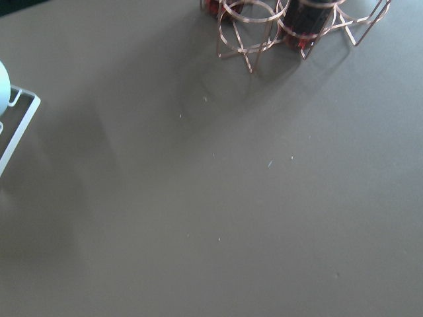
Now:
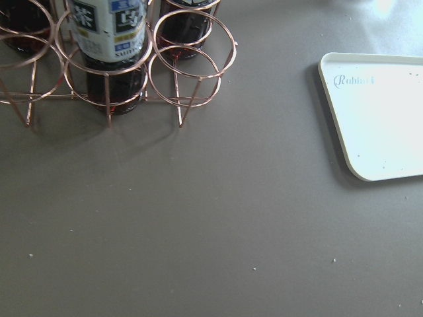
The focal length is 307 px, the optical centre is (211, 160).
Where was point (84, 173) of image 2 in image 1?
[301, 96]
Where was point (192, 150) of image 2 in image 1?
[369, 61]
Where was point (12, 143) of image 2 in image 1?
[246, 88]
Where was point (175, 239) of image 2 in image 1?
[382, 128]
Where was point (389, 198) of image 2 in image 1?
out of view
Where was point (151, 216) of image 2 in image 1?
[358, 116]
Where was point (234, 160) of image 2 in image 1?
[404, 61]
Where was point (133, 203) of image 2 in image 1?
[343, 109]
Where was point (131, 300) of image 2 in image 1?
[368, 174]
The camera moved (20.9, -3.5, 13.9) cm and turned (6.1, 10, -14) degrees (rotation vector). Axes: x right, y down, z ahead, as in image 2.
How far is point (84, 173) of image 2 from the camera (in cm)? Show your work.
Match in image 1: (301, 96)
Lens distortion: small
With the camera's turn undone = (301, 96) rotated by (-6.1, -10, 14) degrees = (253, 147)
Parallax in x = 253 - 84 = 169 px
Pixels from centre = 253 - 211 = 42 px
Depth = (focal length × move right - pixels from centre × move ahead) / parallax = (307 × 20.9 - 42 × 13.9) / 169 = (6416.3 - 583.8) / 169 = 5832.5 / 169 = 34.5 cm
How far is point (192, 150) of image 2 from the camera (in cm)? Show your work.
Match in image 1: (369, 61)
Lens distortion: small
With the camera's turn undone = (369, 61) rotated by (-6.1, -10, 14) degrees = (317, 132)
Parallax in x = 317 - 192 = 125 px
Pixels from centre = 317 - 211 = 106 px
Depth = (focal length × move right - pixels from centre × move ahead) / parallax = (307 × 20.9 - 106 × 13.9) / 125 = (6416.3 - 1473.4) / 125 = 4942.9 / 125 = 39.5 cm
